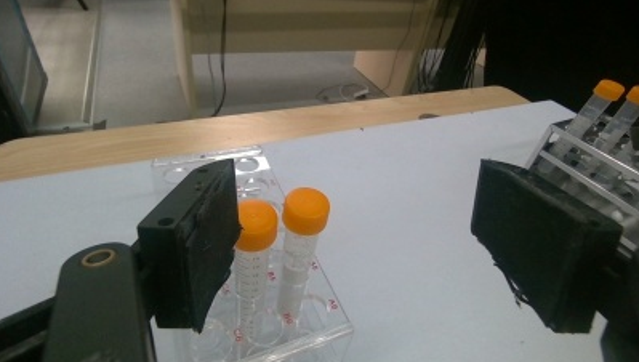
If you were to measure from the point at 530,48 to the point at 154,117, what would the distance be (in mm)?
1606

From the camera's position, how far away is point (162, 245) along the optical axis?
0.065 m

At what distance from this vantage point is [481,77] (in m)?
1.640

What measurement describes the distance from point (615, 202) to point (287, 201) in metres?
0.345

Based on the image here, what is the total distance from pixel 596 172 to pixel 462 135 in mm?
157

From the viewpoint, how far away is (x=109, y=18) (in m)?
2.600

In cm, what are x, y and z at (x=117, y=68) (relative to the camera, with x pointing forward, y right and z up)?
(198.6, -116.3, 65.1)

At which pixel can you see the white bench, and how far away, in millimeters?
(397, 185), 369 millimeters

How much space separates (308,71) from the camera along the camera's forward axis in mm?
2269

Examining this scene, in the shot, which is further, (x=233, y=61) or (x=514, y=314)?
(x=233, y=61)

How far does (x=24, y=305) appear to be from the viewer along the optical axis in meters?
0.225

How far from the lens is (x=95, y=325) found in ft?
0.158

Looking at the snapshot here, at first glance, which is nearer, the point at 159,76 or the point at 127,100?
the point at 127,100

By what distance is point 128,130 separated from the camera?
41.6 cm

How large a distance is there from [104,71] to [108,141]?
6.238ft

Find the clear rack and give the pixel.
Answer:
[263, 329]

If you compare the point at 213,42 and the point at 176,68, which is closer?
the point at 213,42

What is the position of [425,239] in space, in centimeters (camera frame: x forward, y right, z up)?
(31.5, 9.6, -5.3)

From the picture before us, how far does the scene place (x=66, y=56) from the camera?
78.80 inches
